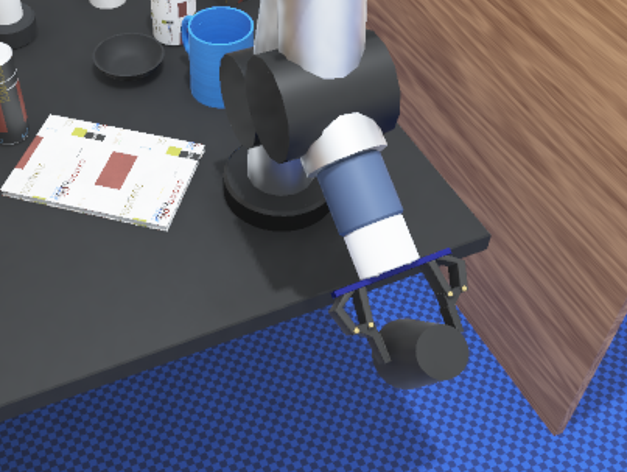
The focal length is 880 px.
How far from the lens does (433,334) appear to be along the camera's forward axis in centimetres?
80.2

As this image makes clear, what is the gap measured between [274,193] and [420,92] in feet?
2.496

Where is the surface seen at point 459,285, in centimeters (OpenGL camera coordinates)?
(13.8, -4.7, -85.5)

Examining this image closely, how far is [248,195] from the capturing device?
104.9cm

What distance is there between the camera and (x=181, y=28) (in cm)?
121.6

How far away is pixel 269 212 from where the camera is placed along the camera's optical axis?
40.77 inches

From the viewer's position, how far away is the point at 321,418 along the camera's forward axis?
167.2 cm

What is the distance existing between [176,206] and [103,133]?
163mm

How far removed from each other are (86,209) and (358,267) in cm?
38.8

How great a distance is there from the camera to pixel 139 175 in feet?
3.599

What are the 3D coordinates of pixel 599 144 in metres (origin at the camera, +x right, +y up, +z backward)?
(0.412, 0.133, -1.318)

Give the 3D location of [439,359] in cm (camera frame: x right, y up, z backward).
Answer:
(11.1, -10.9, -80.0)

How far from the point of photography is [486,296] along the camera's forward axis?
174.8 cm

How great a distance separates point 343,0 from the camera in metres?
0.776

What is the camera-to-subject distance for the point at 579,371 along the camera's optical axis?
154.4 centimetres
